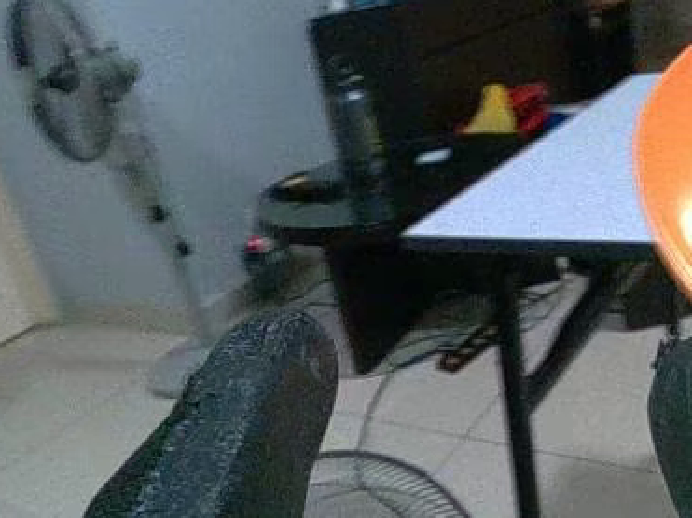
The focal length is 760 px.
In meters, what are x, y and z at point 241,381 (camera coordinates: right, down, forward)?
(-0.010, 0.012, 0.078)

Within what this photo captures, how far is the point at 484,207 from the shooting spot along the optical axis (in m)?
0.772

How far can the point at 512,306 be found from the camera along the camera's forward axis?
0.748 metres

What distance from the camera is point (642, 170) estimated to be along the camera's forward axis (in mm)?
212

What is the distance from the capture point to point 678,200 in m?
0.205

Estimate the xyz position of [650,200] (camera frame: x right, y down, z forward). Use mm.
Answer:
(84, -16, 203)

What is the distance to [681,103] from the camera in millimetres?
237

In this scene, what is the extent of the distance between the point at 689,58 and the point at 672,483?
19.8cm

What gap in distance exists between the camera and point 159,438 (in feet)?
0.241

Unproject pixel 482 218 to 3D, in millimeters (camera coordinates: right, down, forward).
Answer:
(135, -39, 745)

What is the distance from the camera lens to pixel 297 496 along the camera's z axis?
0.085 metres

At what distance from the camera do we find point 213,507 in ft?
0.207

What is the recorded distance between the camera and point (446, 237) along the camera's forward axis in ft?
2.372
